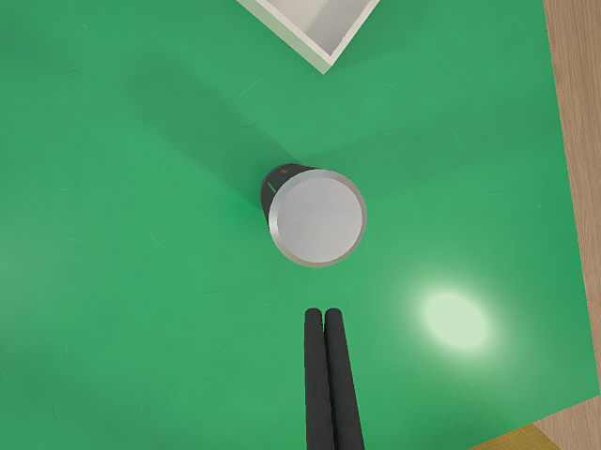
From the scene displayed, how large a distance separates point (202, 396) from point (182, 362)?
0.039 m

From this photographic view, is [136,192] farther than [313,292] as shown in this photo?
No

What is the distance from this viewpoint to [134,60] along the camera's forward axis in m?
0.284

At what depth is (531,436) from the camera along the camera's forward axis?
0.584 m

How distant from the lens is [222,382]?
345mm

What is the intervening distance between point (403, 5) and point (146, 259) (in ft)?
0.994

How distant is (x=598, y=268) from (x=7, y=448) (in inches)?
55.14

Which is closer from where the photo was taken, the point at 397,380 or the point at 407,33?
the point at 407,33

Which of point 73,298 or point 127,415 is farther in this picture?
point 127,415

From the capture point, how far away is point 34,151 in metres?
0.286

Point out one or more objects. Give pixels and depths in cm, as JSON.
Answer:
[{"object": "can", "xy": [313, 214], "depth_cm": 18.9}]

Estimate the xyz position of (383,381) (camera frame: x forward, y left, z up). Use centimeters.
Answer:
(37.0, -8.4, -15.7)

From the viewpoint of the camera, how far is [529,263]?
1.211 ft

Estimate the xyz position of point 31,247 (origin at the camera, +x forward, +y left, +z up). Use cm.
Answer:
(29.8, 21.8, -1.8)

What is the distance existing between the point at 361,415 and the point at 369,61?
339 mm

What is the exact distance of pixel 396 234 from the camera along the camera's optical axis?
34.3 centimetres

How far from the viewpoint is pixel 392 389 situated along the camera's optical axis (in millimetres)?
374

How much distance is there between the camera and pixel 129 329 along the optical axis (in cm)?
32.3
